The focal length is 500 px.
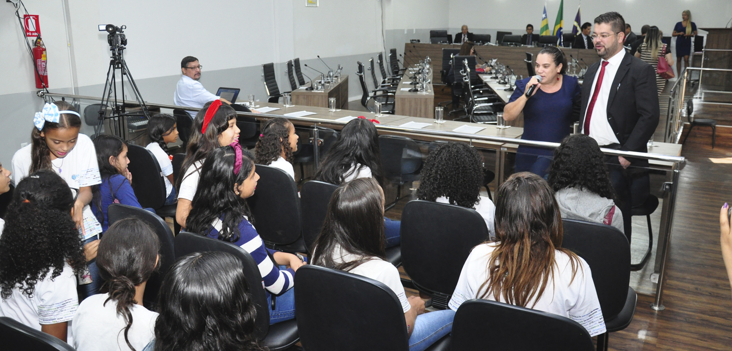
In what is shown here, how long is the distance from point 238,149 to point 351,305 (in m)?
1.15

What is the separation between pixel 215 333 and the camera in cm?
117

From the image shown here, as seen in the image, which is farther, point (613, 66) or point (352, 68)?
point (352, 68)

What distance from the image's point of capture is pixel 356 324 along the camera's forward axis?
1.56 m

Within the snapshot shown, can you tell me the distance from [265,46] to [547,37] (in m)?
7.29

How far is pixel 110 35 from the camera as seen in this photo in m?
4.79

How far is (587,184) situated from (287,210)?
5.01 feet

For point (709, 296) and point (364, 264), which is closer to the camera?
point (364, 264)

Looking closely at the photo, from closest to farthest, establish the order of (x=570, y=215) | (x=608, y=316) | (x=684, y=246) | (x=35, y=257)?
(x=35, y=257) → (x=608, y=316) → (x=570, y=215) → (x=684, y=246)

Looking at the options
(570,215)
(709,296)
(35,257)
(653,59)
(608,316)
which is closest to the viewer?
(35,257)

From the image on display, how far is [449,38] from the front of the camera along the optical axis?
46.6ft

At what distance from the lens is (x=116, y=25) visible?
6.33 m

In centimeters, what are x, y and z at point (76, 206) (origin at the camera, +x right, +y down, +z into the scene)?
(-143, 15, 250)

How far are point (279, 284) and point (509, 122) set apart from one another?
545cm

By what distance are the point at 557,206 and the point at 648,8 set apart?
1682 cm

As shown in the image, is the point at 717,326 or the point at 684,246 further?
the point at 684,246

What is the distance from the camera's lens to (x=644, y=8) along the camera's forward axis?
15.5 meters

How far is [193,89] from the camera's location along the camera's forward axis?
5.47m

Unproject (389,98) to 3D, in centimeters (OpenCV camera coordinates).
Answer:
(46, -149, 975)

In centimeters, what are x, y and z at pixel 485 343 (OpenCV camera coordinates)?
(34, 48, 144)

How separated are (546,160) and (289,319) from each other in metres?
1.90

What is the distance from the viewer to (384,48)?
42.3 feet

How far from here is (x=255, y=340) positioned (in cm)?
129
